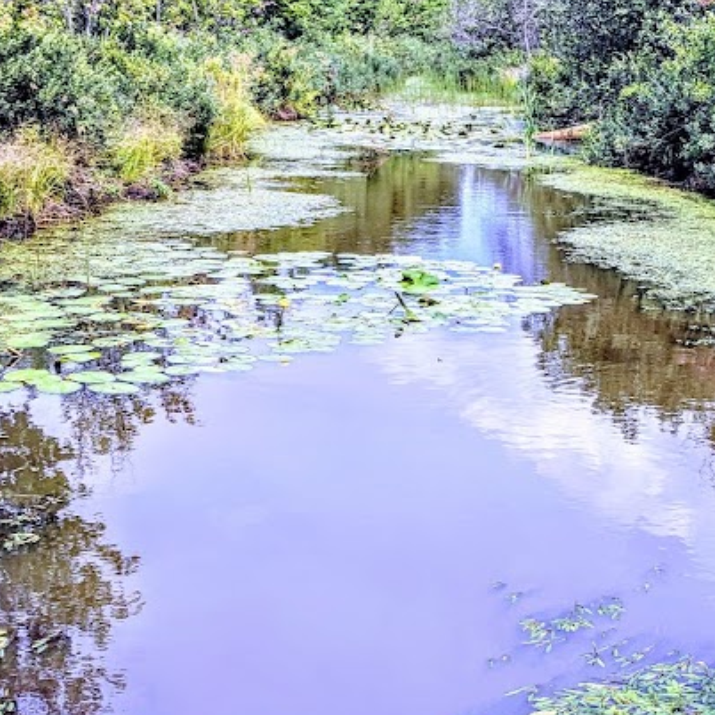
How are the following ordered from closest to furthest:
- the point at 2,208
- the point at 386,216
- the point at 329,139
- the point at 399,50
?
the point at 2,208 → the point at 386,216 → the point at 329,139 → the point at 399,50

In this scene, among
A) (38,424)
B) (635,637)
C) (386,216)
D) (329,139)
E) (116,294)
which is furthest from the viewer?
(329,139)

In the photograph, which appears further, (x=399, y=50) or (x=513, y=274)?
(x=399, y=50)

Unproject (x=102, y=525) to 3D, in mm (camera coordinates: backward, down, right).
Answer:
(-3685, 598, -884)

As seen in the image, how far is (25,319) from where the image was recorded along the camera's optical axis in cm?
602

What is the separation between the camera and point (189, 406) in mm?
4868

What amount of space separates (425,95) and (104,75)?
16654 mm

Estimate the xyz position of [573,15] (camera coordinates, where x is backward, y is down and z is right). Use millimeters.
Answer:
(-16586, -5437, 3491)

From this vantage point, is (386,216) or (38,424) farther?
(386,216)

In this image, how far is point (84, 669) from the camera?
277 centimetres

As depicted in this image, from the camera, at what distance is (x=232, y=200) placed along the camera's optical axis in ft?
34.6

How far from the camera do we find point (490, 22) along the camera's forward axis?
97.3 ft

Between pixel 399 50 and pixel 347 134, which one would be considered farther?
pixel 399 50

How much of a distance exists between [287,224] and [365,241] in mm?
910

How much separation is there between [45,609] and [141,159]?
7.76 m

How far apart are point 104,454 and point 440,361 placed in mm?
1895

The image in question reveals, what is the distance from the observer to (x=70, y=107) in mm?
9221

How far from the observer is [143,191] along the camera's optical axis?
10.5m

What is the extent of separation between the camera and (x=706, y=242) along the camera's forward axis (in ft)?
27.9

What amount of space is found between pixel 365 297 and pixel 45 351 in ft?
6.77

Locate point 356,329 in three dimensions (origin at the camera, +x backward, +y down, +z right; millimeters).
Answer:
(-6020, -151, 9)

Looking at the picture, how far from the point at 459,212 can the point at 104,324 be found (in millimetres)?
5113

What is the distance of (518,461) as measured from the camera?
4146mm
